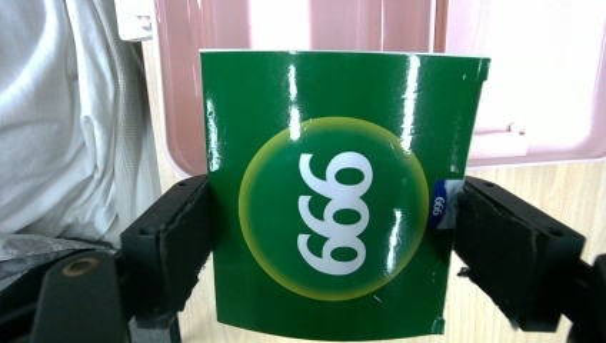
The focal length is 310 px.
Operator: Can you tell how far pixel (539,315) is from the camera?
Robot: 6.6 cm.
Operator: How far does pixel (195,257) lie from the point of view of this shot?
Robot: 8.0 cm.
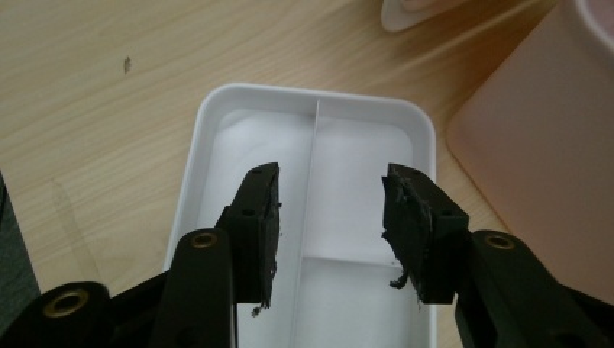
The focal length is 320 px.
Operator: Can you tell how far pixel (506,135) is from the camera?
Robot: 17.4 cm.
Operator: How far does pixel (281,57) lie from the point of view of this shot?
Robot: 25.4 cm.
